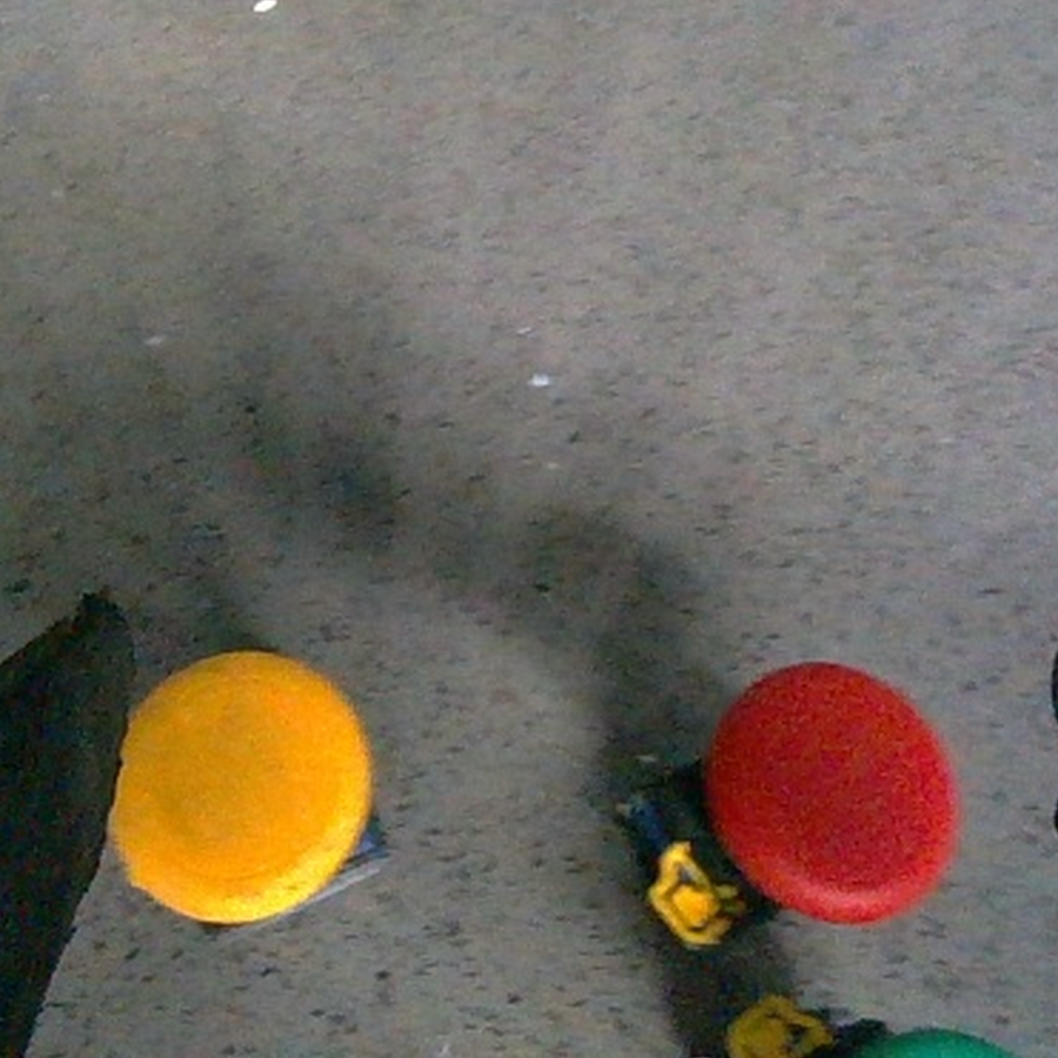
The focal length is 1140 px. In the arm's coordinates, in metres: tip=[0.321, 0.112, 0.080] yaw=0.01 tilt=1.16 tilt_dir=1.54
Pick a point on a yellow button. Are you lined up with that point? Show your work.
Yellow button: pixel (246, 785)
Where the gripper would land if it went straight down: (441, 950)
Error right in the image ~ -0.034 m
Error up in the image ~ 0.007 m
Image right, in the arm's axes = (cos(yaw), sin(yaw)) = (cos(0.01), sin(0.01)) = (1.000, 0.010)
Image up, in the arm's axes = (-sin(yaw), cos(yaw)) = (-0.010, 1.000)
Move = error right * image right + error up * image up = -0.034 * (1.000, 0.010) + 0.007 * (-0.010, 1.000) = (-0.034, 0.007) m
Goal = tip + move = (0.321, 0.112) + (-0.034, 0.007) = (0.287, 0.119) m
Length of the move = sqrt((-0.034)**2 + 0.007**2) = 0.035 m
Lined up (within 0.02 m)? 0.035 >= 0.02, so no
